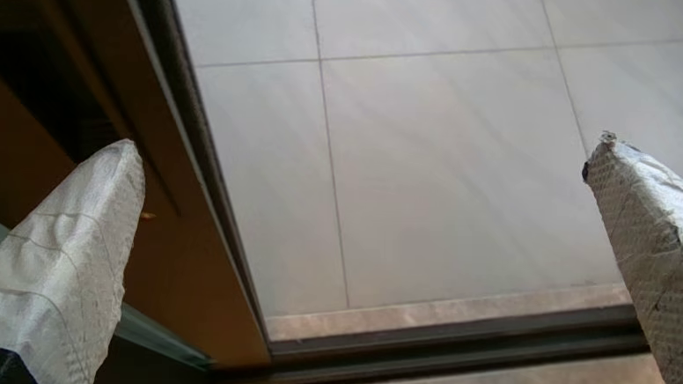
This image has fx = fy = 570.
**Question:** Estimate how far from the lens pixel (253, 167) is. (Unit: cm) A rough figure will do. Don't use digits.
**Answer:** one hundred twenty-seven centimetres

**Question:** Depth to pixel (585, 247), please. (Unit: cm) A rough figure will do. Don't use digits.
**Answer:** one hundred twenty-nine centimetres

**Question:** I'm wondering how far pixel (253, 167) is from pixel (331, 358). (Unit: cm) A rough figure will do. Don't use digits.
**Answer:** forty-four centimetres

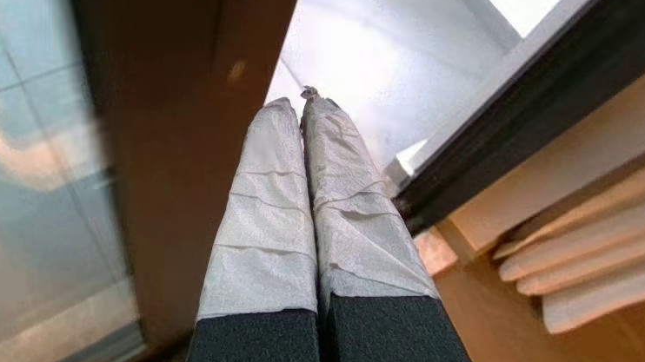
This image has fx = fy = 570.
**Question:** Estimate how far from the lens pixel (572, 220) is. (Unit: cm) A rough figure will do. Don't use digits.
**Answer:** one hundred eight centimetres

**Question:** Depth to pixel (436, 227), please. (Unit: cm) A rough figure will do. Don't use digits.
**Answer:** one hundred thirty-one centimetres

**Question:** I'm wondering how far pixel (580, 16) is from pixel (411, 55). (Unit: cm) A rough figure will do. Don't use digits.
**Answer:** seventy-eight centimetres

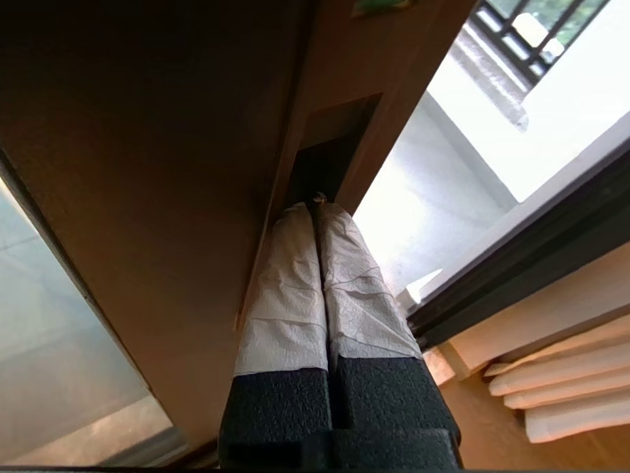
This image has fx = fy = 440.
**Question:** Estimate how far from the lens pixel (461, 75) is. (Unit: cm) A rough figure will do. Don't use digits.
**Answer:** one hundred fifty-six centimetres

**Question:** Depth to pixel (596, 278), please. (Unit: cm) A rough figure will do. Don't use digits.
**Answer:** eighty centimetres

**Question:** I'm wondering how far pixel (596, 278) is from pixel (395, 203). (Unit: cm) A rough figure will do. Don't use digits.
**Answer:** seventy-six centimetres

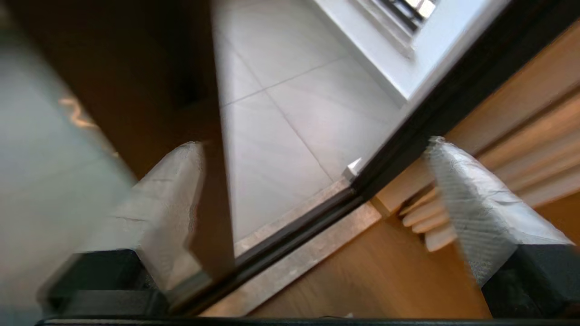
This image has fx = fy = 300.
**Question:** Estimate how far from the lens pixel (250, 223) is. (Unit: cm) A rough figure will do. Don't use digits.
**Answer:** one hundred twenty centimetres

**Question:** Depth to pixel (300, 254), please. (Unit: cm) A rough figure will do. Don't use digits.
**Answer:** one hundred fourteen centimetres

**Question:** I'm wondering how far pixel (253, 305) is from pixel (310, 13). (Unit: cm) A rough figure will do. Don't use digits.
**Answer:** one hundred sixty-eight centimetres

